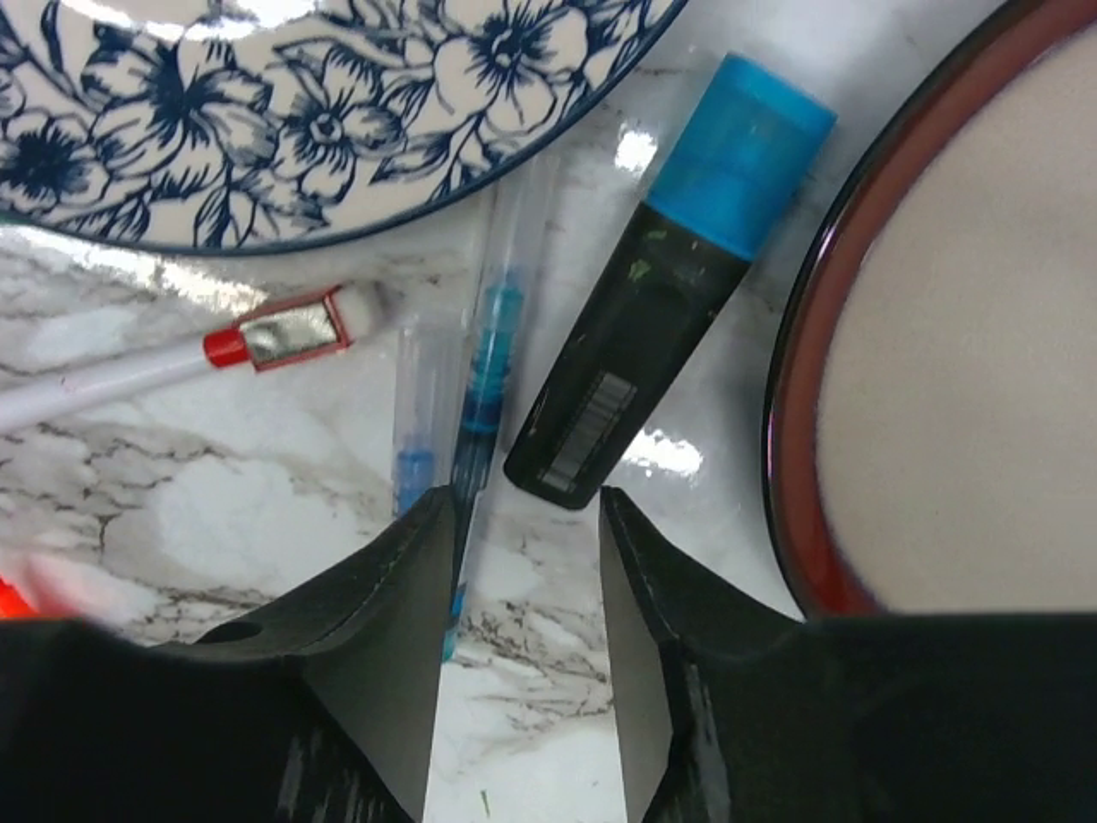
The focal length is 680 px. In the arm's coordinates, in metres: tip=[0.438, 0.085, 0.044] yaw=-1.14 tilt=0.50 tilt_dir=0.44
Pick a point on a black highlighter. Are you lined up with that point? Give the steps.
Black highlighter: at (626, 360)
Going straight down, the gripper lands at: (528, 472)
Offset right in the picture ≈ 0.022 m
Offset up in the picture ≈ 0.029 m
Picture right, in the arm's axes = (cos(yaw), sin(yaw)) = (cos(-1.14), sin(-1.14)) = (0.418, -0.909)
Picture up, in the arm's axes = (-sin(yaw), cos(yaw)) = (0.909, 0.418)
Move = offset right × picture right + offset up × picture up = 0.022 × (0.418, -0.909) + 0.029 × (0.909, 0.418) = (0.036, -0.008) m
New position = tip + move = (0.438, 0.085) + (0.036, -0.008) = (0.474, 0.077) m
Length of the move = √(0.036² + (-0.008)²) = 0.037 m
Lined up (within 0.02 m)? 0.037 ≥ 0.02, so no
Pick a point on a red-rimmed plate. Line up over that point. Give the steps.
Red-rimmed plate: at (856, 343)
Going straight down, the gripper lands at: (528, 472)
Offset right in the picture ≈ 0.075 m
Offset up in the picture ≈ 0.032 m
Picture right, in the arm's axes = (cos(yaw), sin(yaw)) = (cos(-1.14), sin(-1.14)) = (0.418, -0.909)
Picture up, in the arm's axes = (-sin(yaw), cos(yaw)) = (0.909, 0.418)
Move = offset right × picture right + offset up × picture up = 0.075 × (0.418, -0.909) + 0.032 × (0.909, 0.418) = (0.060, -0.055) m
New position = tip + move = (0.438, 0.085) + (0.060, -0.055) = (0.498, 0.030) m
Length of the move = √(0.060² + (-0.055)²) = 0.081 m
Lined up before moving (within 0.02 m)? 0.081 ≥ 0.02, so no
